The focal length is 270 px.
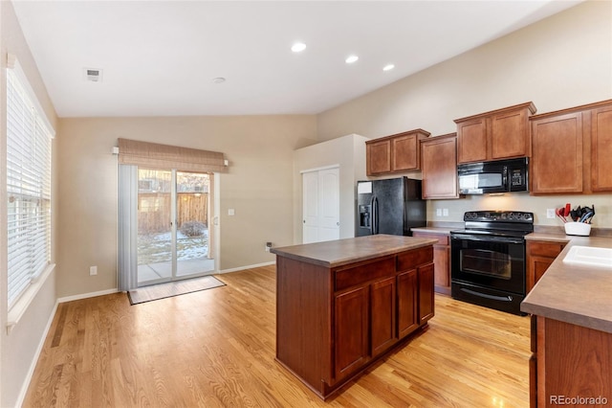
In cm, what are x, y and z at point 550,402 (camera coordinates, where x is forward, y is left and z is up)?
(88, -80, -65)

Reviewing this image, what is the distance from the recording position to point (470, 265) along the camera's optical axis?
11.2ft

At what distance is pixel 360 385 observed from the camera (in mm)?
1909

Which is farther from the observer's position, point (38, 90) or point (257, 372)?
point (38, 90)

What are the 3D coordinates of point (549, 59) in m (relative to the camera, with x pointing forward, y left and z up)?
(3.28, -2.96, 1.75)

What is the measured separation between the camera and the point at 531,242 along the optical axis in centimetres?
296

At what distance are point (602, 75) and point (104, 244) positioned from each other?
652 centimetres

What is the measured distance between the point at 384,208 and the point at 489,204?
1.39 m

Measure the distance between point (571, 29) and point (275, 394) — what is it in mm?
4838

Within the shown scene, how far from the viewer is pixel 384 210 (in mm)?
4199

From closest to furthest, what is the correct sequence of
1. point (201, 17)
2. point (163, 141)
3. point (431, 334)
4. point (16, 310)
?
point (16, 310), point (201, 17), point (431, 334), point (163, 141)

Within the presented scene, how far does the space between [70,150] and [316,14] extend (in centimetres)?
363

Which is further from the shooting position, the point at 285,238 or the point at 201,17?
the point at 285,238

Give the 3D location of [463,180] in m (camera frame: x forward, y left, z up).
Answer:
(3.73, -2.18, 0.32)

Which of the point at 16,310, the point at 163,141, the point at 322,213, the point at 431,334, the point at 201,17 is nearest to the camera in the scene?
the point at 16,310

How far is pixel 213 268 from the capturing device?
4961mm

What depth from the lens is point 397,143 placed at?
4449 millimetres

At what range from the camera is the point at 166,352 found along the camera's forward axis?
2.36 m

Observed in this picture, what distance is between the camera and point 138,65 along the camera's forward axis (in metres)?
2.64

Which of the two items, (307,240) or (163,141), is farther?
(307,240)

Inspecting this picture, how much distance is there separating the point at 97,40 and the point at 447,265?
4462 mm

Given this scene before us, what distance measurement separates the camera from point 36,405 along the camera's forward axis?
5.73 feet

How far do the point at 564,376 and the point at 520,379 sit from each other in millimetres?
1495
